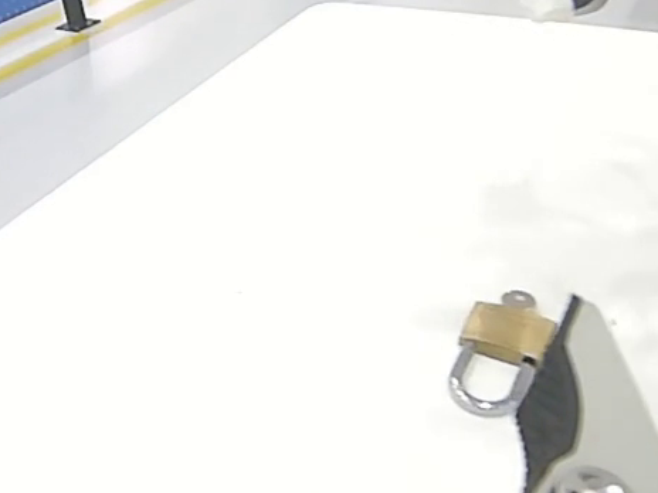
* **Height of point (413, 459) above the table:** 0.0in
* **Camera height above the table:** 10.9in
